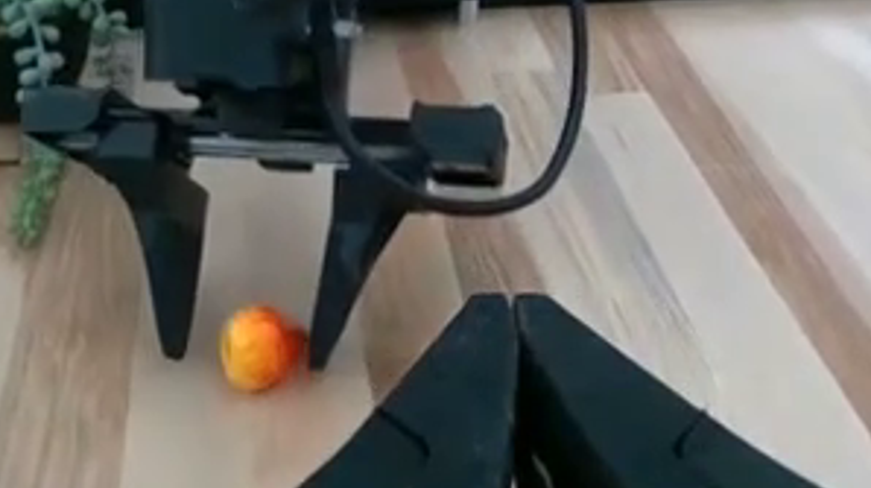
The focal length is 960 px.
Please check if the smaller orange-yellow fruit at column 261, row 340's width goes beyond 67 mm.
Nope.
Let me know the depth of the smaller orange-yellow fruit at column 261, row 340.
Approx. 341 mm.
